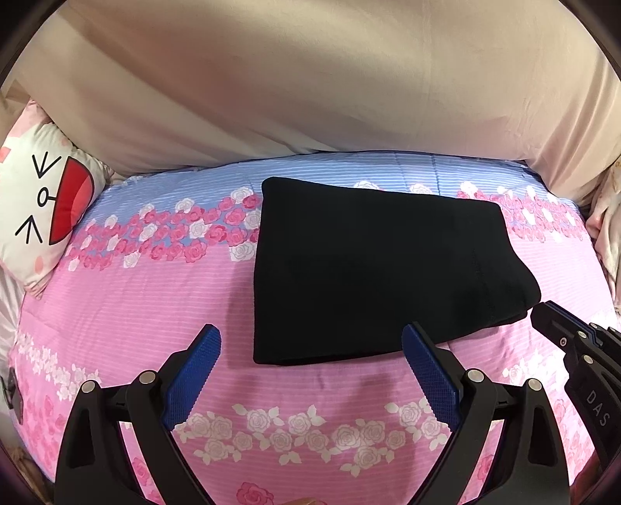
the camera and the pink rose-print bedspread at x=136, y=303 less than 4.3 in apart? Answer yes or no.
No.
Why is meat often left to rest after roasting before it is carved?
Resting lets the juices settle so that less of them run out when it is cut.
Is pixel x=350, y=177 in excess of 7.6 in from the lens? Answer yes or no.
Yes.
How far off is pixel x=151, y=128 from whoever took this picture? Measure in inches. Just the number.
11.3
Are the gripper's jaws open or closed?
Open
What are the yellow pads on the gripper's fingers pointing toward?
The pads are blue, not yellow; they point toward the bed.
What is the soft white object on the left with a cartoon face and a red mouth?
A pillow or cushion
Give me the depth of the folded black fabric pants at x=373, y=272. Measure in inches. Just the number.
10.2
